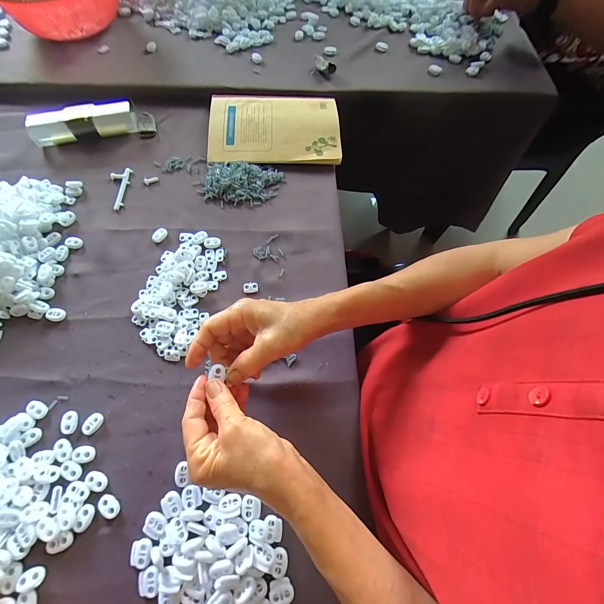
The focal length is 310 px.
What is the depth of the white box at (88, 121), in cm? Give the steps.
Endpoints: (26, 130), (152, 115)
True span ≈ 20.0 cm
Span in pixels = √((152 - 26)² + (130 - 115)²) = 127 px
Distance from the camera = focal length × true span / span in pixels = 310 × 20.0 / 127 = 48.8 cm
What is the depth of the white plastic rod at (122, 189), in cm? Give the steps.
Endpoints: (127, 167), (114, 211)
True span ≈ 6.8 cm
Span in pixels = √((127 - 114)² + (211 - 167)²) = 46 px
Distance from the camera = focal length × true span / span in pixels = 310 × 6.8 / 46 = 45.8 cm
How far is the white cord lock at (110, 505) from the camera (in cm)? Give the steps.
Endpoints: (108, 493), (108, 520)
True span ≈ 2.6 cm
Span in pixels = 520 - 493 = 27 px
Distance from the camera = focal length × true span / span in pixels = 310 × 2.6 / 27 = 29.9 cm
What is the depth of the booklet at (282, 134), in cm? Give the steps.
Endpoints: (208, 130), (340, 133)
True span ≈ 21.3 cm
Span in pixels = √((340 - 208)² + (133 - 130)²) = 132 px
Distance from the camera = focal length × true span / span in pixels = 310 × 21.3 / 132 = 50.0 cm
